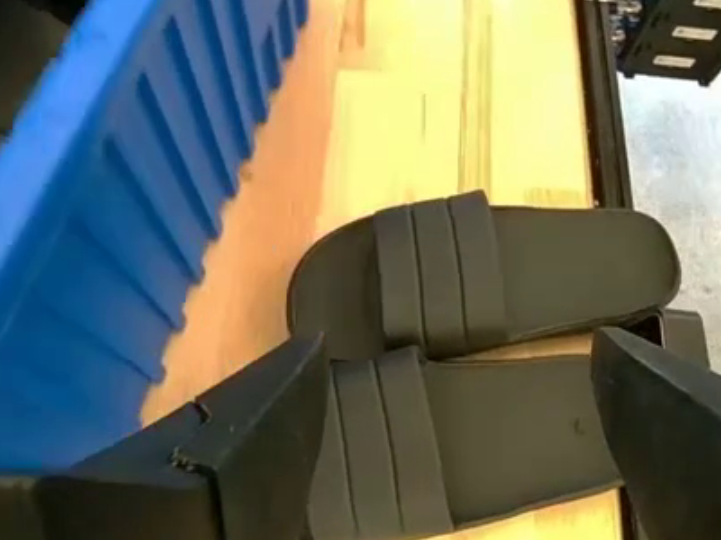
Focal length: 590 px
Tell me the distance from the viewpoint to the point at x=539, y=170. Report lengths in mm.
~433 millimeters.
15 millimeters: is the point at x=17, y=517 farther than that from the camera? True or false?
True.
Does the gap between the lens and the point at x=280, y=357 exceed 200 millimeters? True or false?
False.
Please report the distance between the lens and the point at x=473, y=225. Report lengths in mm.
~324 millimeters.
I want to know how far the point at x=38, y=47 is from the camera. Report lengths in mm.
~356 millimeters.
